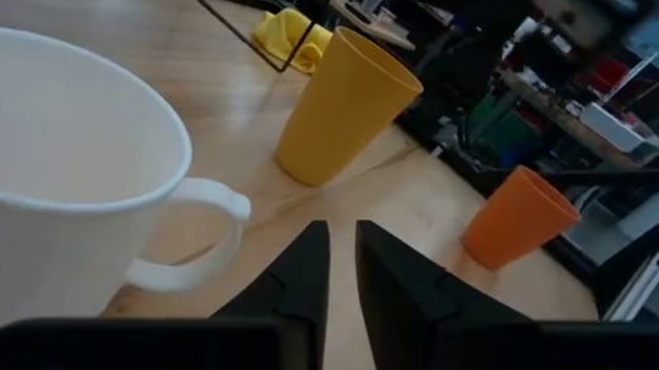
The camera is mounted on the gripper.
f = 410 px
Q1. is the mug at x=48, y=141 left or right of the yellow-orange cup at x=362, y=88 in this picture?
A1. Left

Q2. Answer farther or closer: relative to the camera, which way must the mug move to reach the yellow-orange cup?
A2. Farther

